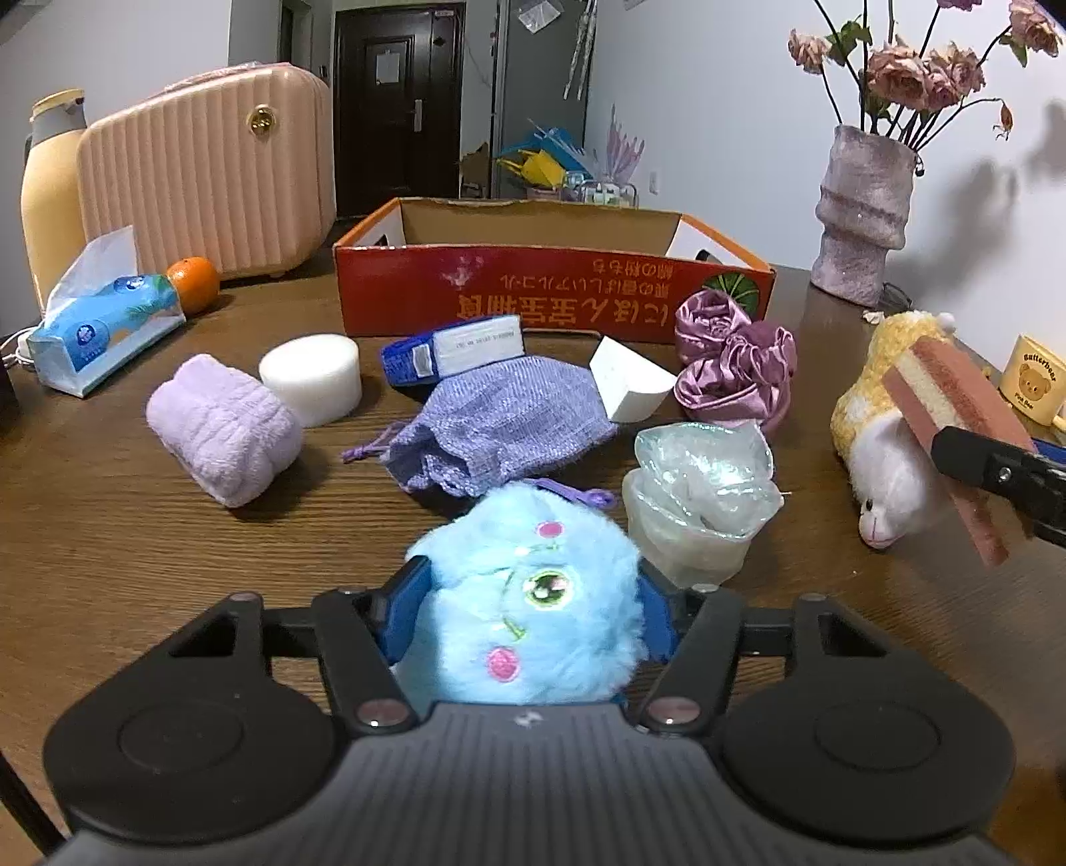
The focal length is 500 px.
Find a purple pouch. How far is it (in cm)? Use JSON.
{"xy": [500, 420], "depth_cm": 20.0}
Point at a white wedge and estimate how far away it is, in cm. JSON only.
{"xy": [627, 389], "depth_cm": 22.9}
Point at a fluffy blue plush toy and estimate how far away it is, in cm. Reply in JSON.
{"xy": [533, 553], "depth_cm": 13.4}
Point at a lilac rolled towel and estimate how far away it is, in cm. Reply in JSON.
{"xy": [224, 435], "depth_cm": 18.3}
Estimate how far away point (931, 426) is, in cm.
15.0
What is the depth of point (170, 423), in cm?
18.7
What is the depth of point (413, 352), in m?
0.256
